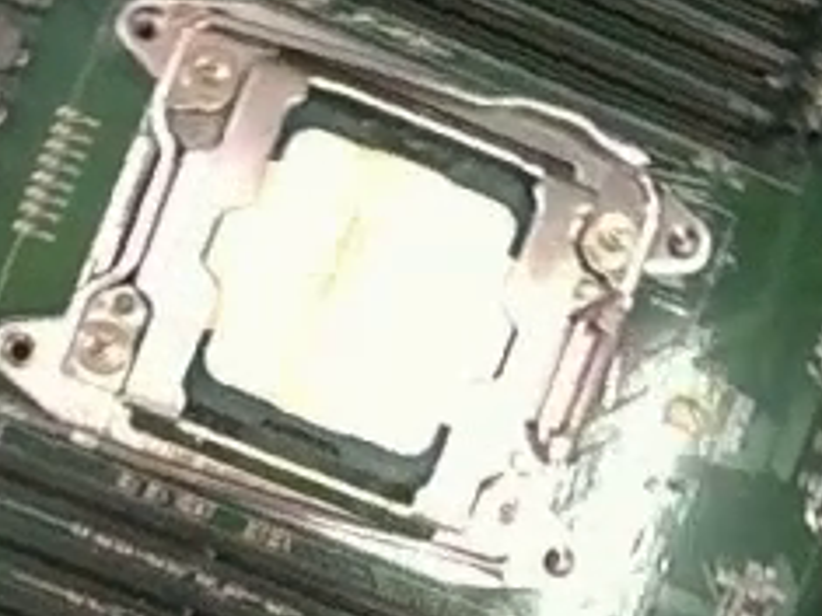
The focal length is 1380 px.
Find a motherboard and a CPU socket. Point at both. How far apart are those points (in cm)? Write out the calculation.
Motherboard: pixel (166, 229), depth ≈ 21.8 cm
CPU socket: pixel (344, 313), depth ≈ 21.7 cm
Difference across the image ≈ 3.1 cm
Depth difference = 21.8 - 21.7 = 0.1 cm
Straight-line distance = √(difference across the image² + depth difference²) = √(3.1² + 0.1²) = 3.1 cm
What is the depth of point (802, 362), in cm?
22.7
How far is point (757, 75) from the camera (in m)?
0.222
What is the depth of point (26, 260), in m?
0.221
